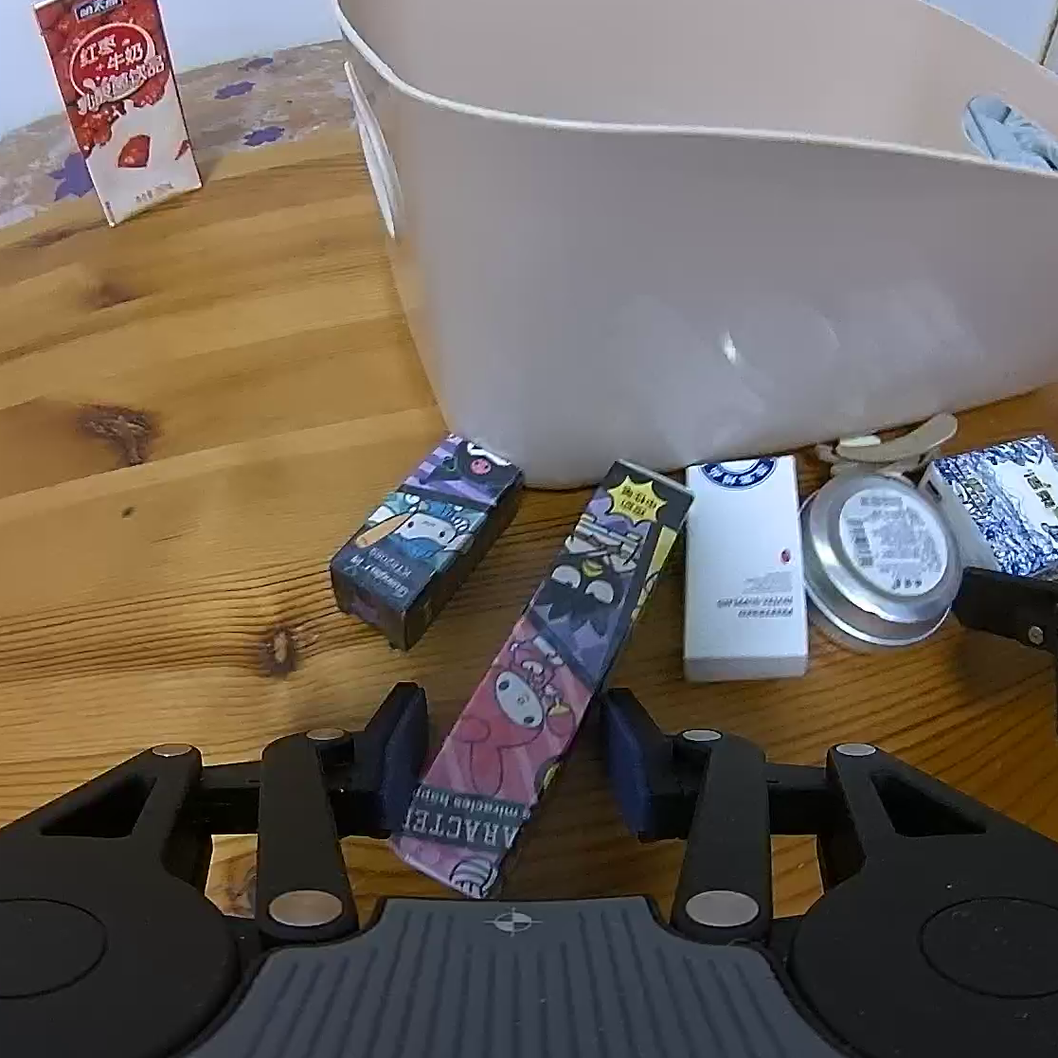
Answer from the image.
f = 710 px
1. Imagine someone sliding the narrow cartoon-printed box at (481, 788) over to the red carton at (102, 31). Right or left, in the image?
Left.
2. in the frame, does the beige plastic bin at (692, 206) sit left or right of the narrow cartoon-printed box at (481, 788)?
Right.
3. Does the narrow cartoon-printed box at (481, 788) lie closer to the camera than the red carton at (102, 31), or farther from it?
Closer.
4. Looking at the beige plastic bin at (692, 206), would the red carton at (102, 31) have to come closer to the camera or go farther from it to end up there?
Closer.
5. Is the narrow cartoon-printed box at (481, 788) too wide to fit between the fingers when they open to 39 millimeters? Answer yes or no.
No.
6. To head to the beige plastic bin at (692, 206), should the red carton at (102, 31) move down or up in the image?
Down.
7. As the frame is displayed, does the narrow cartoon-printed box at (481, 788) sit down or up from the red carton at (102, 31)?
Down.
